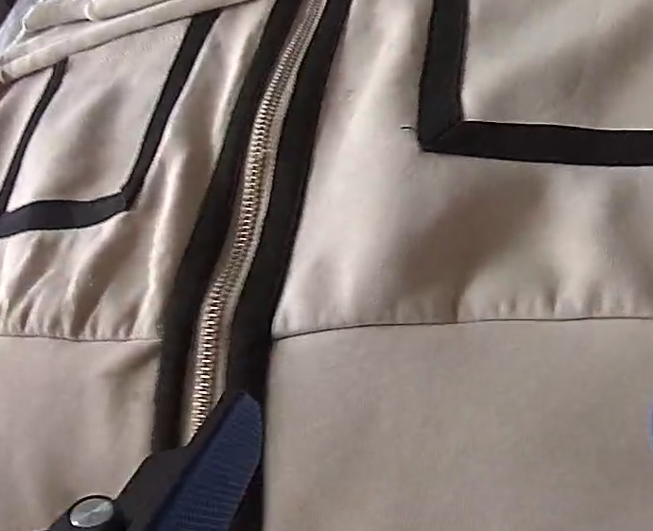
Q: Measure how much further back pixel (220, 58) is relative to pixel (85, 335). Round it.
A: 5 cm.
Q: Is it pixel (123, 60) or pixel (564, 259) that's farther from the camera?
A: Pixel (123, 60).
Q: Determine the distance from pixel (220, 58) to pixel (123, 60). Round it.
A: 7 cm.
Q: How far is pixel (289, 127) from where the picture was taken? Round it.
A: 22 cm.
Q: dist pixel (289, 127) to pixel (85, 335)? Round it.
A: 11 cm.
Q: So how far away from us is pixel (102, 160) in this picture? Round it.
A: 26 cm.
